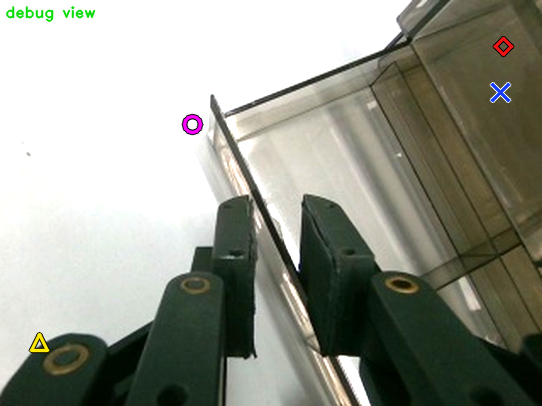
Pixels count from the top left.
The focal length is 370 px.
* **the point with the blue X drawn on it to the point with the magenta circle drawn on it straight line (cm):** 9.6
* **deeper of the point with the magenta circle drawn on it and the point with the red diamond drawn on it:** point with the magenta circle drawn on it
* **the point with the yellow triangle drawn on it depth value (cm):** 10.4
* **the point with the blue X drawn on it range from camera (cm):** 11.2
